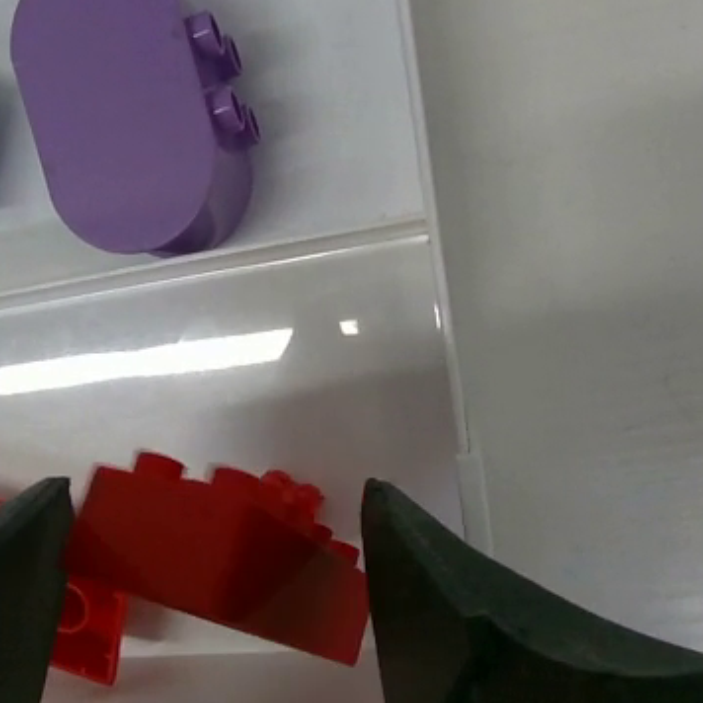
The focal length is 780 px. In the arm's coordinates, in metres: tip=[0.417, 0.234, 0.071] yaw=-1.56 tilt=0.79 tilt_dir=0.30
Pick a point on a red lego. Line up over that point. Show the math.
Red lego: at (228, 555)
Spot straight below the gripper: (213, 500)
Error right in the image ≈ 0.008 m
Error up in the image ≈ -0.006 m
Image right, in the arm's axes = (cos(yaw), sin(yaw)) = (cos(-1.56), sin(-1.56)) = (0.011, -1.000)
Image up, in the arm's axes = (-sin(yaw), cos(yaw)) = (1.000, 0.011)
Move = error right × image right + error up × image up = 0.008 × (0.011, -1.000) + (-0.006) × (1.000, 0.011) = (-0.006, -0.008) m
New position = tip + move = (0.417, 0.234) + (-0.006, -0.008) = (0.411, 0.226) m
Length of the move = √((-0.006)² + (-0.008)²) = 0.010 m
Already lined up (within 0.02 m)? 0.010 < 0.02, so yes
